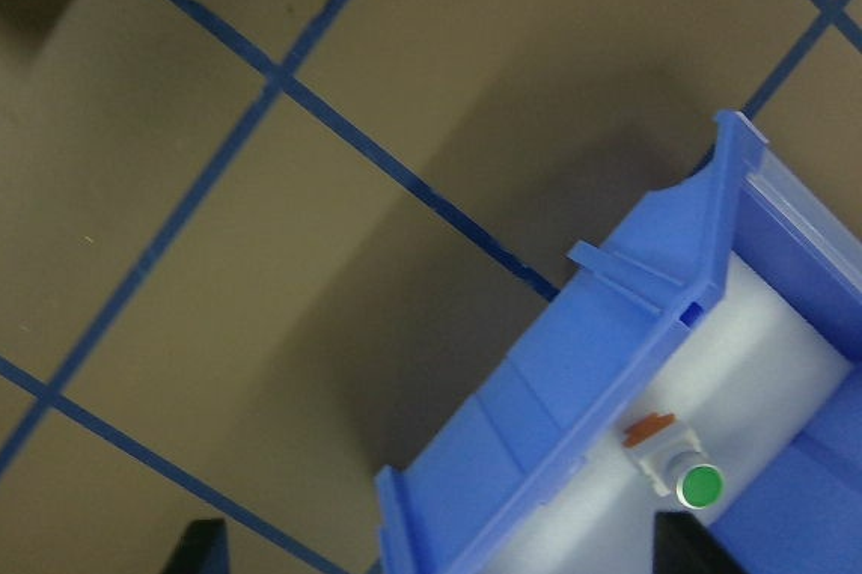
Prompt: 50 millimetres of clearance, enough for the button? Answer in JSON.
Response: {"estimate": true}

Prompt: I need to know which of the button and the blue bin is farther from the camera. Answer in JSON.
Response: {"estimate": "button"}

